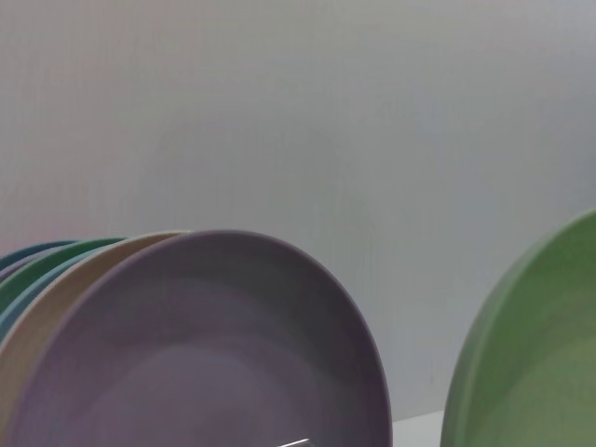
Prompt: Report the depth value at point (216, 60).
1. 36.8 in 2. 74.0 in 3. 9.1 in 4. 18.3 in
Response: 4

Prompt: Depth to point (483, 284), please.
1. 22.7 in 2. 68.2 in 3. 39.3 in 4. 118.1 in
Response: 1

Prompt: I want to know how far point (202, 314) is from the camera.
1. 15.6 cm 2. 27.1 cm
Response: 2

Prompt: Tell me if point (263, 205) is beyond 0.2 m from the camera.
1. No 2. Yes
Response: 2

